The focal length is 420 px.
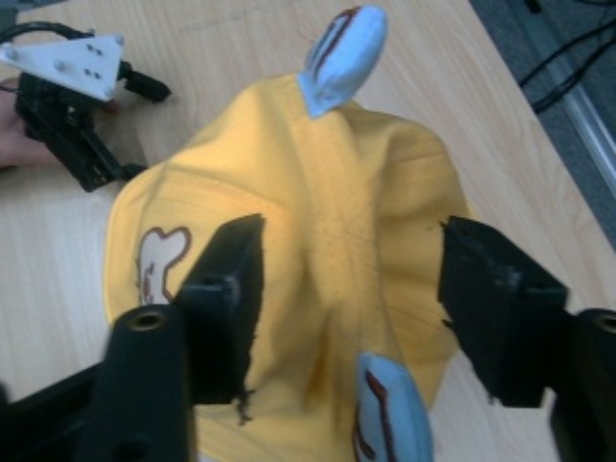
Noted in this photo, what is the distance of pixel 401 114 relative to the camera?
17.98 inches

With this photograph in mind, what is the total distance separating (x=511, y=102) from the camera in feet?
1.538

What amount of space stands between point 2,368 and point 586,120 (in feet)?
4.697

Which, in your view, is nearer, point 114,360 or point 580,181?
point 114,360

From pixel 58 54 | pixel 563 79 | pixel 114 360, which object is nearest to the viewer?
pixel 114 360

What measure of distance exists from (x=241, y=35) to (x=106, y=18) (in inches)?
6.02

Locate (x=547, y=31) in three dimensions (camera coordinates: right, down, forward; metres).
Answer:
(0.759, -0.631, 1.310)

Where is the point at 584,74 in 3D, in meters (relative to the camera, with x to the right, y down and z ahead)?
(0.848, -0.481, 1.268)

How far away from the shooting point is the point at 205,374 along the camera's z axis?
0.077 meters

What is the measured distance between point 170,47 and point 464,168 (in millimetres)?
349

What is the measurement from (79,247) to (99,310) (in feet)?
0.212

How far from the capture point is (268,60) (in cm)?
46.4

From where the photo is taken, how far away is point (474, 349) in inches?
3.43

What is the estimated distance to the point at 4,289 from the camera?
0.383 metres

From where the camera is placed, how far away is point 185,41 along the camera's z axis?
1.529ft

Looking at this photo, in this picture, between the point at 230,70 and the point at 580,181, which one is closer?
the point at 230,70

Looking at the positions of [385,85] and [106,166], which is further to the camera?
[385,85]

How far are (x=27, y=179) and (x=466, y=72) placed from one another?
48.2 cm

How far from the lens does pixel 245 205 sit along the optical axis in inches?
5.06

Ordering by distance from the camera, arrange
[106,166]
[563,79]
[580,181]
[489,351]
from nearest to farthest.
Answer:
1. [489,351]
2. [106,166]
3. [580,181]
4. [563,79]

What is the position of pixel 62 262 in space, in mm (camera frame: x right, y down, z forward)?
(-231, 30, 392)

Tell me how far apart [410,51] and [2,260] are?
47.7 cm

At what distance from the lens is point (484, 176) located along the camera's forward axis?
1.451ft
